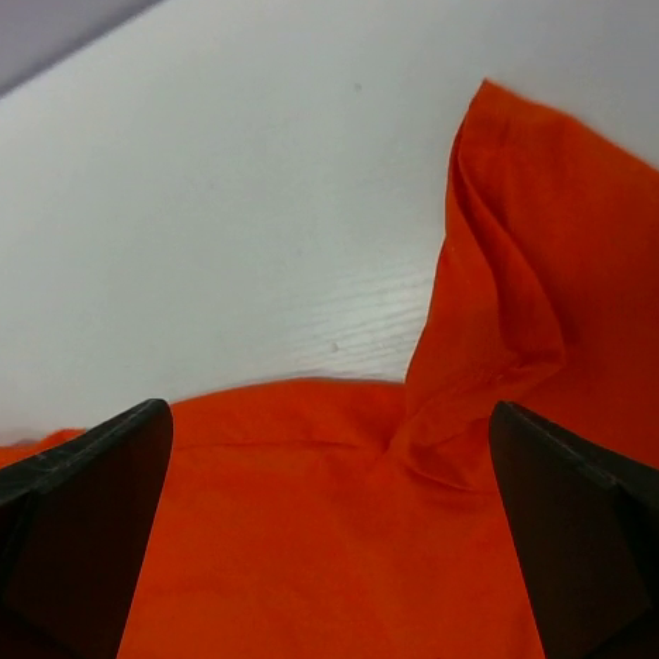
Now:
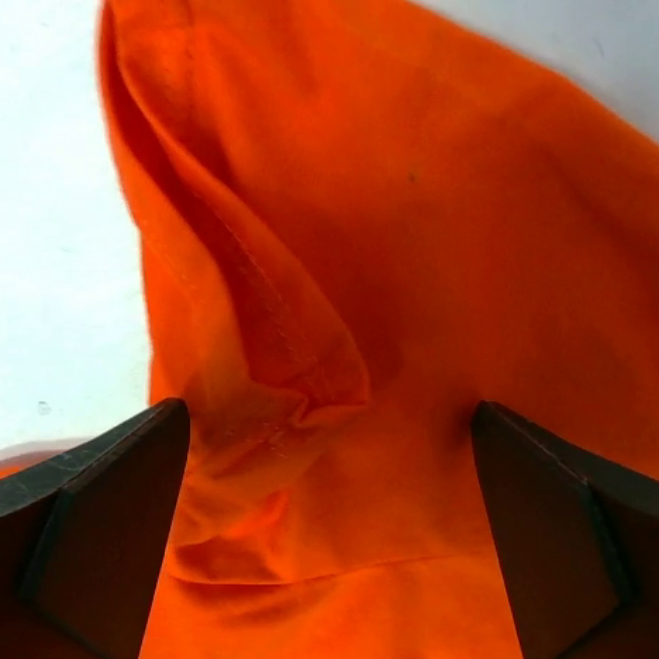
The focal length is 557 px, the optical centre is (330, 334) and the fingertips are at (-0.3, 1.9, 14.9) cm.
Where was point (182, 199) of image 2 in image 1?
[480, 235]
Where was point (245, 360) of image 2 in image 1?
[498, 330]
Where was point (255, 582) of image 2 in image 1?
[450, 483]
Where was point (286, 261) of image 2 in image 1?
[532, 280]
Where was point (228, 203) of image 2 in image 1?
[506, 242]
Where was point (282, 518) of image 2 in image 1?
[482, 440]
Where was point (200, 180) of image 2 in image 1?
[493, 227]
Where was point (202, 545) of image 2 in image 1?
[425, 446]
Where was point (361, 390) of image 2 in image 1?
[557, 358]
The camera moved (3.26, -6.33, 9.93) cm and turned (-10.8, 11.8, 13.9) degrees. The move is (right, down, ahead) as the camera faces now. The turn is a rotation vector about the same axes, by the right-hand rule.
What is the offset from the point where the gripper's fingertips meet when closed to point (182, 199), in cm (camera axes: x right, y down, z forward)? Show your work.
Match in image 1: (480, 235)
Lens distortion: small
With the camera's turn undone = (480, 235) rotated by (10.8, -11.8, -13.9) degrees = (326, 106)
Disparity in x = 326 - 182 = 144 px
Pixels from centre = 326 - 330 = -4 px
Depth = (focal length · move right - pixels from centre · move ahead) / disparity = (557 · 3.26 - (-4) · 9.93) / 144 = (1815.82 - (-39.72)) / 144 = 1855.54 / 144 = 12.9 cm
Right of the camera = (x - centre x) · depth / focal length = (182 - 330) · 12.9 / 557 = -3.4 cm
Down from the camera = (y - centre y) · depth / focal length = (199 - 334) · 12.9 / 557 = -3.1 cm
Offset = (right, down, depth) - fingertips = (-3.4, -3.1, 12.9) - (-0.3, 1.9, 14.9) = (-3.1, -5.0, -2.0) cm
Between the fingers? no
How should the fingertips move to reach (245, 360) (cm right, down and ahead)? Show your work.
Match in image 1: (498, 330)
Lens distortion: small
With the camera's turn undone = (498, 330) rotated by (10.8, -11.8, -13.9) degrees = (364, 200)
Disparity in y = 200 - 360 = -160 px
Pixels from centre = 200 - 334 = -134 px
Depth = (focal length · move down - pixels from centre · move ahead) / disparity = (557 · (-6.33) - (-134) · 9.93) / (-160) = (-3525.81 - (-1330.62)) / (-160) = -2195.19 / (-160) = 13.7 cm
Right of the camera = (x - centre x) · depth / focal length = (245 - 330) · 13.7 / 557 = -2.1 cm
Down from the camera = (y - centre y) · depth / focal length = (360 - 334) · 13.7 / 557 = 0.6 cm
Offset = (right, down, depth) - fingertips = (-2.1, 0.6, 13.7) - (-0.3, 1.9, 14.9) = (-1.8, -1.3, -1.2) cm
Between the fingers? maybe
